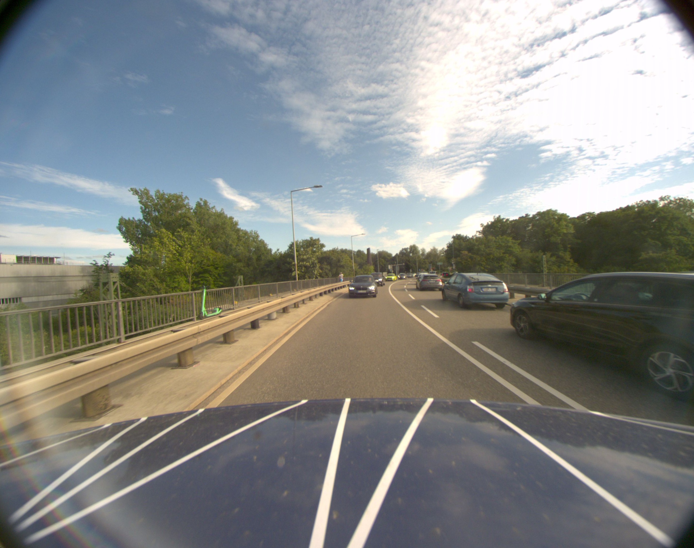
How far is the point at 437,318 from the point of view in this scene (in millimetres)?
8879

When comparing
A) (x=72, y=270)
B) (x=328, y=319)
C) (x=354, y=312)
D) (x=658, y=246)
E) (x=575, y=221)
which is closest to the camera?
(x=328, y=319)

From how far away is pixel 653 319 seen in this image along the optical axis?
3080mm

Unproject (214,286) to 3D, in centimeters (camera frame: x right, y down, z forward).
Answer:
(-2673, 195, 4868)

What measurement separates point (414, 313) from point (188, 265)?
41764 mm

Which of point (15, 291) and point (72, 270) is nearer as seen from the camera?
point (15, 291)

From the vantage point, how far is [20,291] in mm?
64963

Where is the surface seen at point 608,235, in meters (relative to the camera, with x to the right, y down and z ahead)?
(62.37, -9.94, 58.44)

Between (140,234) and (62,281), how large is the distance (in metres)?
37.9

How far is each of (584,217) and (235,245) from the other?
297ft

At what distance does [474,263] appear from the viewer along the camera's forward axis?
51.5 m

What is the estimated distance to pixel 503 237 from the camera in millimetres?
57696

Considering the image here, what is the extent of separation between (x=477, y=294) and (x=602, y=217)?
252 ft

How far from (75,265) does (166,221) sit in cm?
4689

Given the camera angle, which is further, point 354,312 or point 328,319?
point 354,312

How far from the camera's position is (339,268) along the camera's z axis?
1744 inches

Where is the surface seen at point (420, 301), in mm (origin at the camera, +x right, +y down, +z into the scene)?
(4117, 1401, 13947)

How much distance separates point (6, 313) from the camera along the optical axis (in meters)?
29.6

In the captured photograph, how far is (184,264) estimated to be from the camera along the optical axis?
4097cm

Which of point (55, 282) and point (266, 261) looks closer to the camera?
point (266, 261)

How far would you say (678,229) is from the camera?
51.8m

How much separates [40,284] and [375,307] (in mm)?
105054

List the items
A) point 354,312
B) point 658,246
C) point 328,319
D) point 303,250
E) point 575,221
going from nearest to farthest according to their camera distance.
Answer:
point 328,319 < point 354,312 < point 303,250 < point 658,246 < point 575,221
